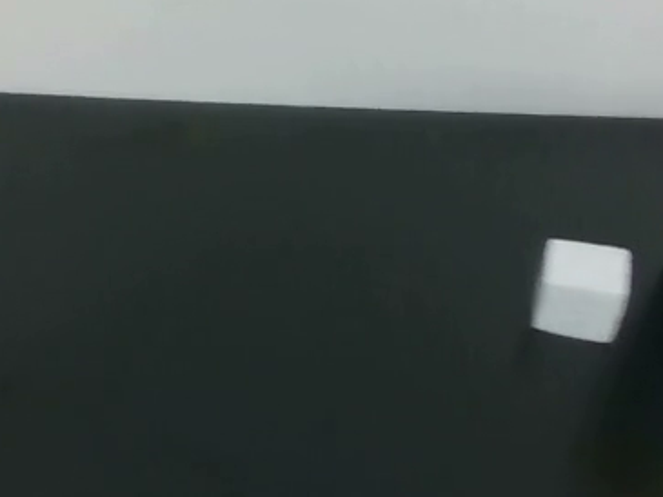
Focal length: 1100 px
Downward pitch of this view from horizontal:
34°
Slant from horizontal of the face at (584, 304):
87°
